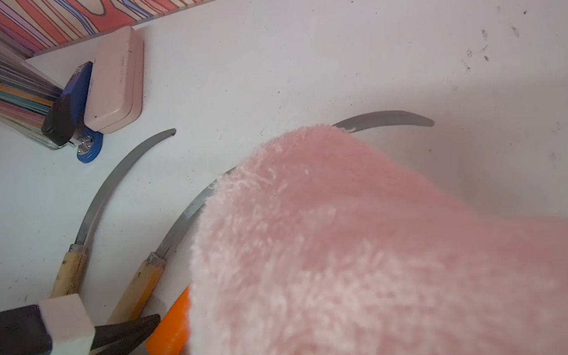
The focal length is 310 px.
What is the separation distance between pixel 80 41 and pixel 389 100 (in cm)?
64.9

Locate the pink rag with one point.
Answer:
(400, 294)

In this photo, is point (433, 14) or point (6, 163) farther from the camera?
point (6, 163)

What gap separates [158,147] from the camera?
390mm

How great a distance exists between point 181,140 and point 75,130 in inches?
5.95

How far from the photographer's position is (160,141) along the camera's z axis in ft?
1.285

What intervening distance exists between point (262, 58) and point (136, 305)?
0.928ft

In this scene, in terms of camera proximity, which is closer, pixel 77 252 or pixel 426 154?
pixel 426 154

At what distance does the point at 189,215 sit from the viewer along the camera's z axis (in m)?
0.329

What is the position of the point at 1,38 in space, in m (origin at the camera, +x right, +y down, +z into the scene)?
(-0.578, -0.268, 0.652)

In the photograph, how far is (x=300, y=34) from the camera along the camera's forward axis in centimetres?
36.4

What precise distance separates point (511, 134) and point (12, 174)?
663 millimetres

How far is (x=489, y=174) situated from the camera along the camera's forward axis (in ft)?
0.739

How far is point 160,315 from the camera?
297mm

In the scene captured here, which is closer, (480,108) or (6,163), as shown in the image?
(480,108)

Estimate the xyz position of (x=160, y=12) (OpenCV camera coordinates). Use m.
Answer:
(-0.216, -0.274, 0.545)

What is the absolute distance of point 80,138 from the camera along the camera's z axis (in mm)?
420

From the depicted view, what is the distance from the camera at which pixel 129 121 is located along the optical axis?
0.425 m
